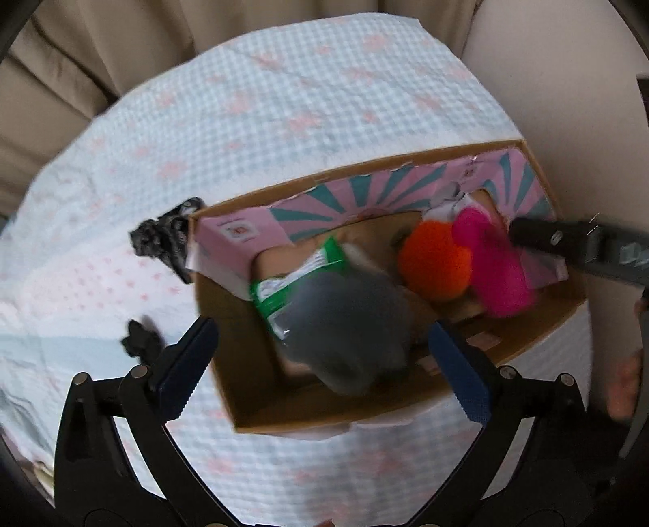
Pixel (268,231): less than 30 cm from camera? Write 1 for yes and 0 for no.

1

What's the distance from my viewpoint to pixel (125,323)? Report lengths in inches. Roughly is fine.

9 in

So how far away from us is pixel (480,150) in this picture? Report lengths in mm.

172 mm

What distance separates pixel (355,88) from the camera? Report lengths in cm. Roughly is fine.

29 cm

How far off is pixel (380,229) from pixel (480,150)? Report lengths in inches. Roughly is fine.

5 in

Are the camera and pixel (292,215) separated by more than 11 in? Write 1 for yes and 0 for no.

0

